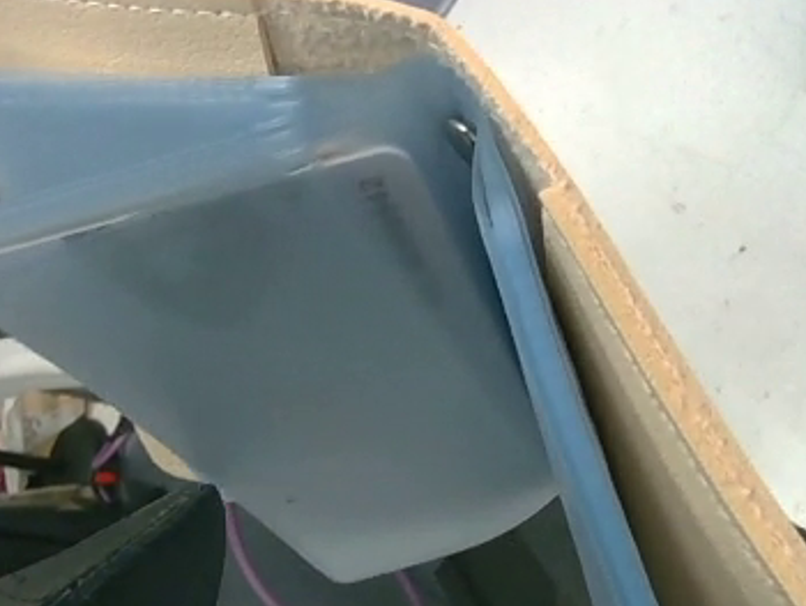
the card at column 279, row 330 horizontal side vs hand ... left
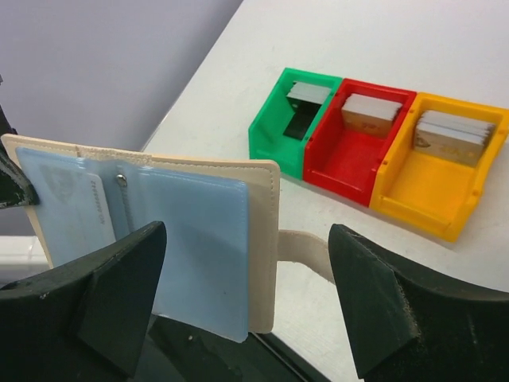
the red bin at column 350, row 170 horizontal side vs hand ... right
